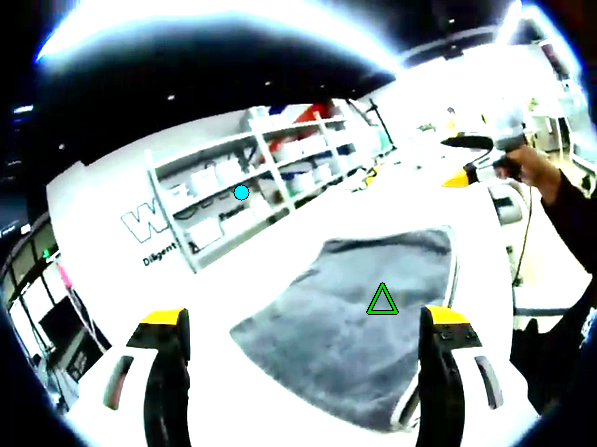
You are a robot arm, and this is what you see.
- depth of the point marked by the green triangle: 0.27 m.
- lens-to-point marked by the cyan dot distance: 2.98 m.
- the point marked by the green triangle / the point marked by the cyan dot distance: 2.95 m.
